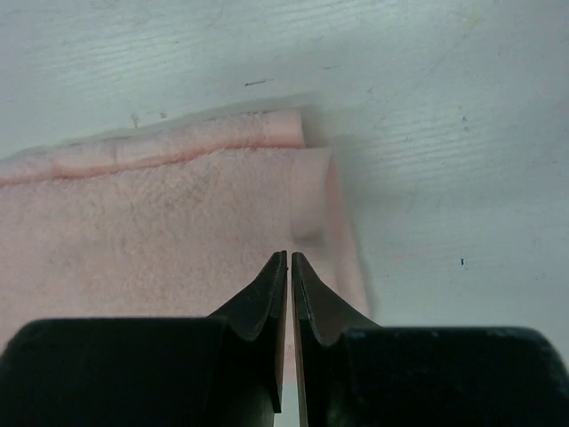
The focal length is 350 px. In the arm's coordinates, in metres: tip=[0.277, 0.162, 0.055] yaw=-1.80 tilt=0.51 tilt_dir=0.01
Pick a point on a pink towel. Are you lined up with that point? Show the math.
Pink towel: at (156, 224)
Spot straight below the gripper: (296, 232)
Error right in the picture ≈ -0.074 m
Error up in the picture ≈ 0.000 m
Picture right, in the arm's axes = (cos(yaw), sin(yaw)) = (cos(-1.80), sin(-1.80)) = (-0.227, -0.974)
Picture up, in the arm's axes = (-sin(yaw), cos(yaw)) = (0.974, -0.227)
Move = error right · picture right + error up · picture up = -0.074 · (-0.227, -0.974) + 0.000 · (0.974, -0.227) = (0.017, 0.072) m
Target = tip + move = (0.277, 0.162) + (0.017, 0.072) = (0.294, 0.234) m
Length of the move = √(0.017² + 0.072²) = 0.074 m
Lined up (within 0.02 m)? 0.074 ≥ 0.02, so no
